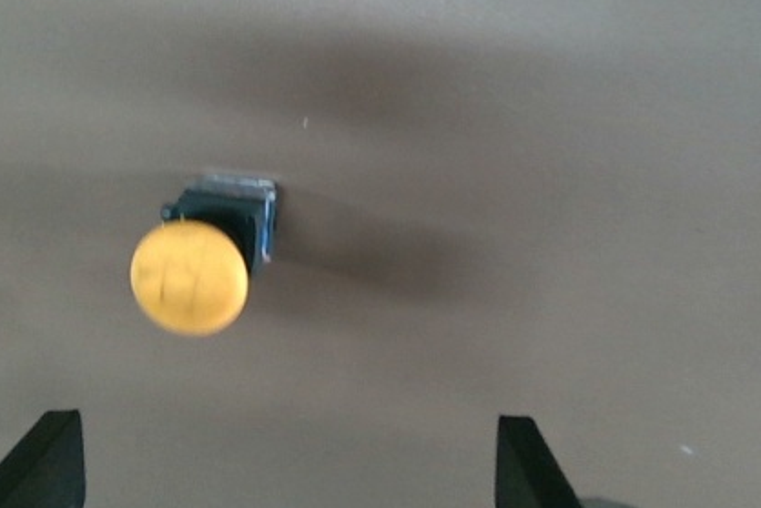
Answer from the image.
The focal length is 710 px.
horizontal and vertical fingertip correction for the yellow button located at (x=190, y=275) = 4 cm left, then 2 cm up
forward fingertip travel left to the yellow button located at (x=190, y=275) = 7 cm
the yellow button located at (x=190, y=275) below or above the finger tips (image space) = above
